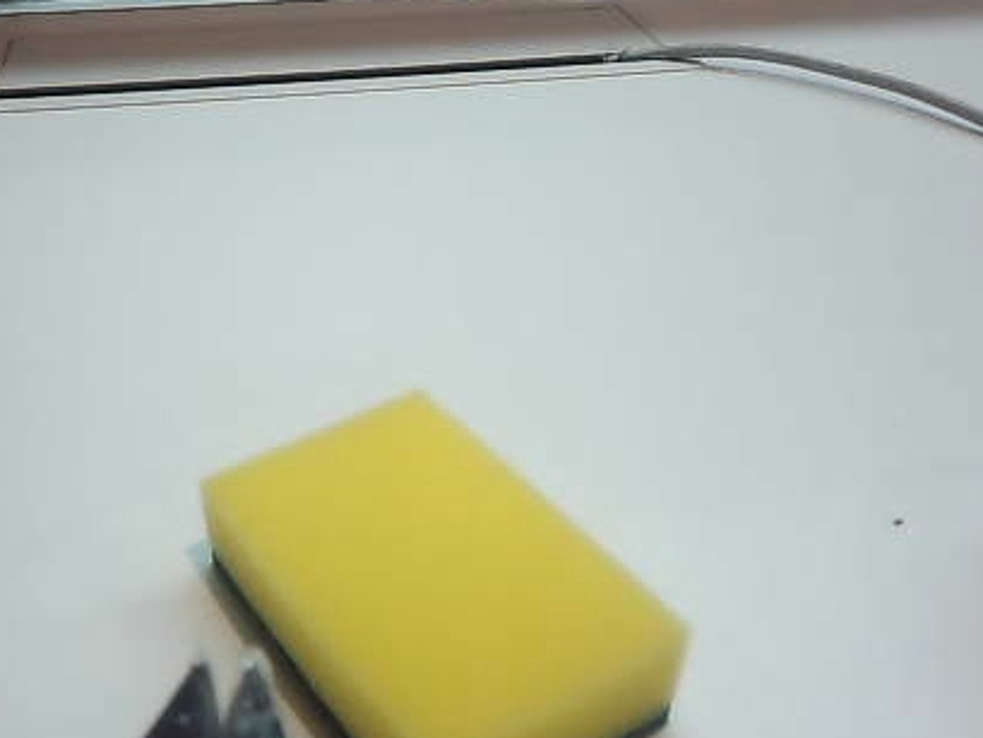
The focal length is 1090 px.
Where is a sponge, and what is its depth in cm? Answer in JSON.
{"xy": [477, 645], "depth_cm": 23.9}
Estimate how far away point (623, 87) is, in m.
0.583
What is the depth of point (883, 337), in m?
0.389
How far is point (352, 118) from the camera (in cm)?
55.3
